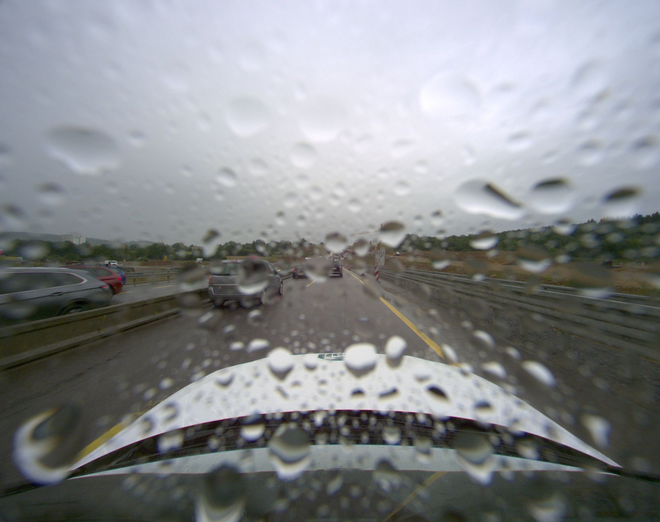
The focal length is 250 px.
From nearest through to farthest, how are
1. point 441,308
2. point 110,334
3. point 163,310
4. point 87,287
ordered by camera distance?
point 110,334
point 87,287
point 163,310
point 441,308

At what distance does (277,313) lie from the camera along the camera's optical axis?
24.6 ft

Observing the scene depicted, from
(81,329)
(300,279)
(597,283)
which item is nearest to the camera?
(81,329)

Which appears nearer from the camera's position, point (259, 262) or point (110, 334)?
point (110, 334)

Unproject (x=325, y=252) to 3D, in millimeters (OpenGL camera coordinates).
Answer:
(-881, 661, -24243)

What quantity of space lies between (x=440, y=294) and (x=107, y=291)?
38.5 ft

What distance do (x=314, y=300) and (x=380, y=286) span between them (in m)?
9.40

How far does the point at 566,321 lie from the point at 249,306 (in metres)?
7.34

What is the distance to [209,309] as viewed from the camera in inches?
297

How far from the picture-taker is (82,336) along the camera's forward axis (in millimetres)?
4675

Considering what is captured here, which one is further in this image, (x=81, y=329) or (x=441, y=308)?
(x=441, y=308)

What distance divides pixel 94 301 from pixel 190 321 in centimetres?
228

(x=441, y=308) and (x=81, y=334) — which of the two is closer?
(x=81, y=334)

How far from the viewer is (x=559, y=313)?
4257mm

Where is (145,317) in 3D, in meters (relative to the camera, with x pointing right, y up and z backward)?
(-4.77, -1.43, -6.21)

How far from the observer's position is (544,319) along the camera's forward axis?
4.55m

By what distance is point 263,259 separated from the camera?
25.3 feet

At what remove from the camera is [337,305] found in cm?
833

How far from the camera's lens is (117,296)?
6.39 m

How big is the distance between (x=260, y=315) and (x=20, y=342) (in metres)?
4.43

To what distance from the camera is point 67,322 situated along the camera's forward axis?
4.41 meters

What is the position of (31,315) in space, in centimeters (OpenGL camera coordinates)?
(-563, -102, -459)

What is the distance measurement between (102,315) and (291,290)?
8.70 meters
